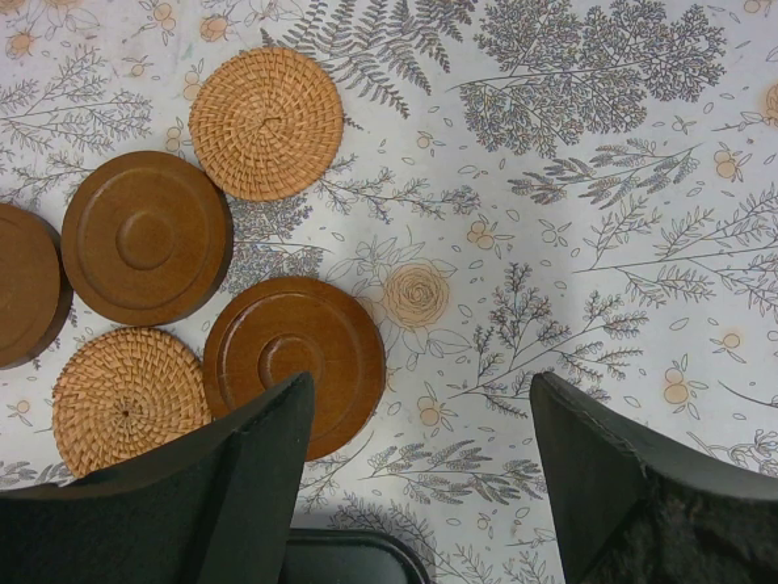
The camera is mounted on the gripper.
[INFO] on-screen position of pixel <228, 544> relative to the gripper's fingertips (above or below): below
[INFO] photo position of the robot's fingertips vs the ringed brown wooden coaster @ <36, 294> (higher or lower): lower
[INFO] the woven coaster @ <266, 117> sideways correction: left: 9.8 cm
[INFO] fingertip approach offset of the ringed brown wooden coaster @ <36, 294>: 13.9 cm
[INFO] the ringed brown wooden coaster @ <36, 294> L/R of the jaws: left
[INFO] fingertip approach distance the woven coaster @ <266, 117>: 21.9 cm
